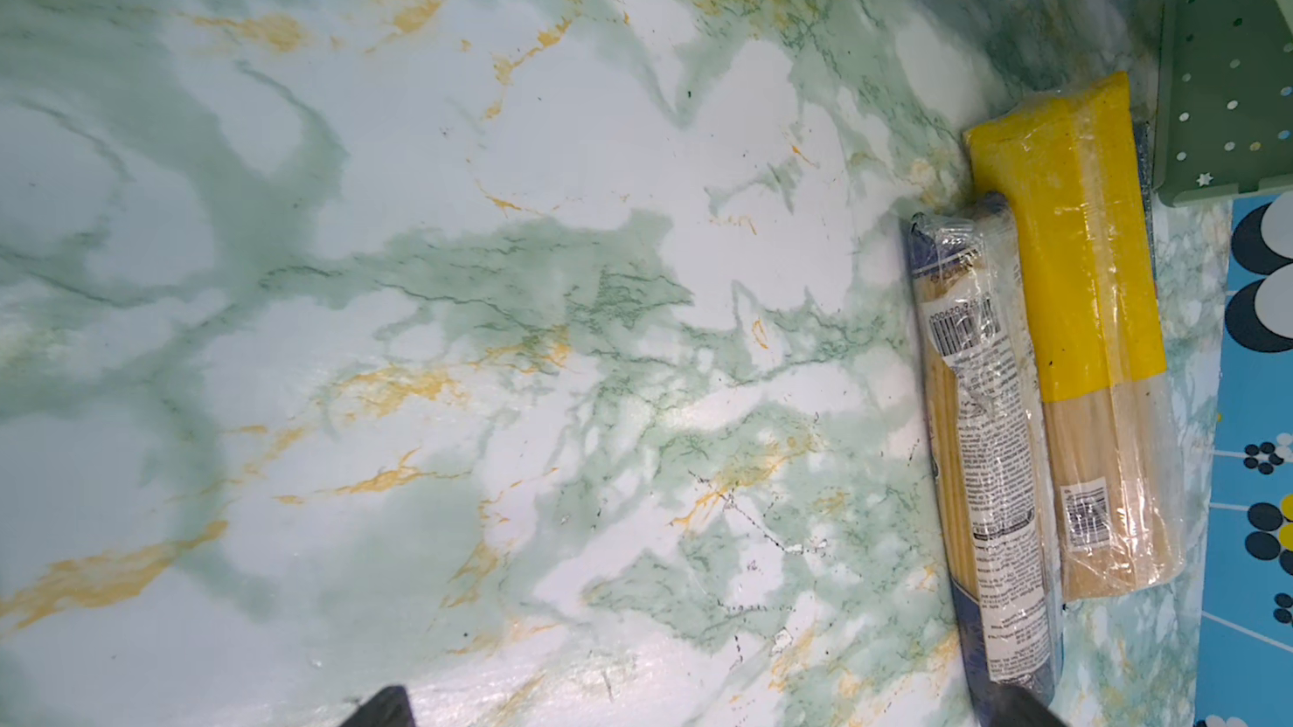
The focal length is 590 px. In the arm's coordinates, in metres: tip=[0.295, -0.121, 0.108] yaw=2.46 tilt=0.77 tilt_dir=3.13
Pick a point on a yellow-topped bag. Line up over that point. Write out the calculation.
Yellow-topped bag: at (1055, 156)
Spot straight below the gripper: (490, 561)
Gap right in the picture: about 0.266 m
Gap up in the picture: about 0.151 m
Picture right, in the arm's axes = (cos(yaw), sin(yaw)) = (cos(2.46), sin(2.46)) = (-0.777, 0.630)
Picture up, in the arm's axes = (-sin(yaw), cos(yaw)) = (-0.630, -0.777)
Move = gap right * picture right + gap up * picture up = 0.266 * (-0.777, 0.630) + 0.151 * (-0.630, -0.777) = (-0.302, 0.050) m
New position = tip + move = (0.295, -0.121) + (-0.302, 0.050) = (-0.007, -0.071) m
Length of the move = sqrt((-0.302)^2 + 0.050^2) = 0.306 m
Lined up to begin with (within 0.02 m)? 0.306 >= 0.02, so no
